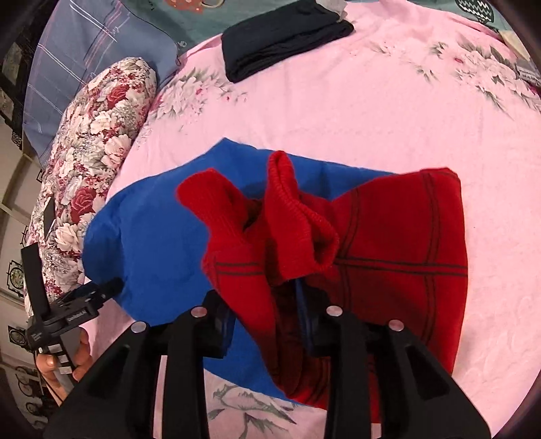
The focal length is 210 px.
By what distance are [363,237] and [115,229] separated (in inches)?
11.51

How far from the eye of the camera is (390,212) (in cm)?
10.7

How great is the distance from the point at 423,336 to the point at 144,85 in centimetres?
66.6

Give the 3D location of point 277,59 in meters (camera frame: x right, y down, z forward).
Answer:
(0.014, -0.254, 0.258)

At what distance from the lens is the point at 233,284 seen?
88 mm

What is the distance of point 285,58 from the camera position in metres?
0.26

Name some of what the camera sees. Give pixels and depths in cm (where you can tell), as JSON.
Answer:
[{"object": "red ribbed cuff", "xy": [291, 209]}, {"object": "pink bedspread", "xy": [372, 101], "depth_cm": 17.6}]

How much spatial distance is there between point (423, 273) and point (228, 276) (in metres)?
0.10

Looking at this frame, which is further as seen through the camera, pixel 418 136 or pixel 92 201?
pixel 92 201

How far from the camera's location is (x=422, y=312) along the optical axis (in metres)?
0.08

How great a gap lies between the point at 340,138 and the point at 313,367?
7.31 inches

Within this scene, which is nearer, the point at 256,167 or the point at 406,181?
the point at 406,181

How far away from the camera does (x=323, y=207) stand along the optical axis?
13.2 cm

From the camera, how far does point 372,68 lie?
189mm

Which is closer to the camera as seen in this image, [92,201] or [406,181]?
[406,181]

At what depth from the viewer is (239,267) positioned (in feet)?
0.29

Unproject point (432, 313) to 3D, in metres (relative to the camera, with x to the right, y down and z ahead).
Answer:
(0.091, 0.052, 0.079)

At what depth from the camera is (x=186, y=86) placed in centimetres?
35.2
